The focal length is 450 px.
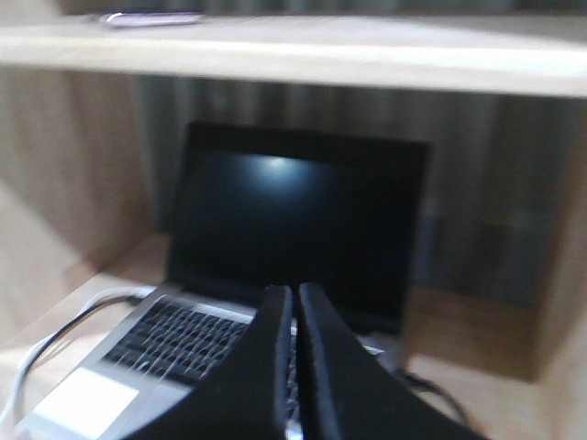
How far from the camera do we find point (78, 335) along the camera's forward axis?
53.0cm

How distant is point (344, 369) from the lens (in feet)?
0.252

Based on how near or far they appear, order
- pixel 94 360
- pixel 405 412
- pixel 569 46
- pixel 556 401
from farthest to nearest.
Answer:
pixel 94 360 > pixel 556 401 > pixel 569 46 > pixel 405 412

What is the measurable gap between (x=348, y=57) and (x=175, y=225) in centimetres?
42.1

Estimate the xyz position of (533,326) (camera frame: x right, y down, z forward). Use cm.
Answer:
(26.0, 13.1, 49.7)

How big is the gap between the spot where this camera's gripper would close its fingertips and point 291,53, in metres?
0.166

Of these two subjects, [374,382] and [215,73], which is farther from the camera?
[215,73]

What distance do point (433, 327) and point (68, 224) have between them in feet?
1.532

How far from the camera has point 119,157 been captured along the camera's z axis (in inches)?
25.99

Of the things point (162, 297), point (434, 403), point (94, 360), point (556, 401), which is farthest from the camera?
point (162, 297)

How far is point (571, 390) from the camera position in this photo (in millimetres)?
331

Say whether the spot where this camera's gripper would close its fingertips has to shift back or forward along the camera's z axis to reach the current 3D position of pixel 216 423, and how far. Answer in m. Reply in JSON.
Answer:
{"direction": "back", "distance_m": 0.059}

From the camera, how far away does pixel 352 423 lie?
2.39 inches

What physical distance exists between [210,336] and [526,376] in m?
0.323

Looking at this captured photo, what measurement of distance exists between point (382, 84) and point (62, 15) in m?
0.470

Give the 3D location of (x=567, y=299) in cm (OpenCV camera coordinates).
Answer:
(22.9, 7.8, 38.3)

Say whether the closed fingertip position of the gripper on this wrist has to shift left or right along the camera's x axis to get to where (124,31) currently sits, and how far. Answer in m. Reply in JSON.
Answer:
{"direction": "left", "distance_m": 0.122}

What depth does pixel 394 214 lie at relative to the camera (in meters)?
0.500

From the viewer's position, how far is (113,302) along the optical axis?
0.584 meters

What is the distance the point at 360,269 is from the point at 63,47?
35.8 centimetres

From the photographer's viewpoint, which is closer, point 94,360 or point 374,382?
point 374,382

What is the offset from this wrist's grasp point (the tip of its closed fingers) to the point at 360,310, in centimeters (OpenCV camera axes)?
(7.5, 8.7, 39.0)

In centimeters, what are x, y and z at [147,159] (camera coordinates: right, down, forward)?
(-23.5, -7.4, 72.3)

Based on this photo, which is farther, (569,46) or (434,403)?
(434,403)

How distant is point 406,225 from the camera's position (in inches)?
19.52

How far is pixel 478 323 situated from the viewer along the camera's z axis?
0.514 metres

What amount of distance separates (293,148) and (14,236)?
0.335 m
